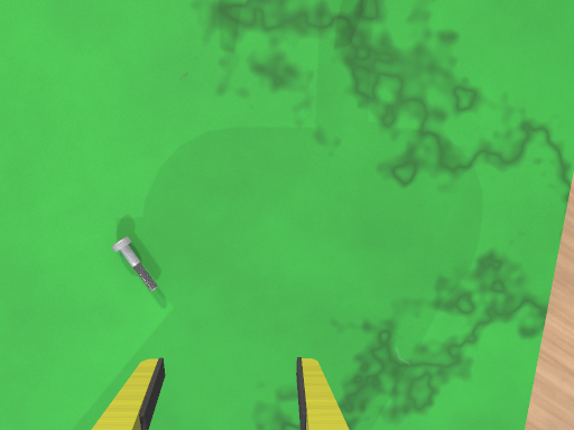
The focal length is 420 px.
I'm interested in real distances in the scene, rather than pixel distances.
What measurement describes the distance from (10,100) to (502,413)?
0.865 ft

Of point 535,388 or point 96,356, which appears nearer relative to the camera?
point 96,356

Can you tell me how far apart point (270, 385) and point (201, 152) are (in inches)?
4.36

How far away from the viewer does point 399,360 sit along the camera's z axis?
0.199 m

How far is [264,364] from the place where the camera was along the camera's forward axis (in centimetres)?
19.3

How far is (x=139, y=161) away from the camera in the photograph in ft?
0.574

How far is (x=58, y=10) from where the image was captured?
164mm

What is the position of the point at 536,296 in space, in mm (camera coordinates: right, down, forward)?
(119, 39, 200)

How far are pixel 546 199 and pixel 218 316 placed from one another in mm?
159

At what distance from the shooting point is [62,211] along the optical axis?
175 millimetres

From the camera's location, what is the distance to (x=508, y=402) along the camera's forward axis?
0.208 metres

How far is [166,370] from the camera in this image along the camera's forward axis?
190 mm

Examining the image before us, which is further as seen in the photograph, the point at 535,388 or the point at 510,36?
the point at 535,388

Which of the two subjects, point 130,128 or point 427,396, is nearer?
point 130,128

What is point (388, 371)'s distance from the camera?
199mm

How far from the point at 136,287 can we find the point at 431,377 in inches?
5.67

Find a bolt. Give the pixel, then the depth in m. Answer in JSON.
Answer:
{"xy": [135, 262], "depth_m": 0.175}

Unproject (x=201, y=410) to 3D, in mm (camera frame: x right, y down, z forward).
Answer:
(-40, 90, 194)
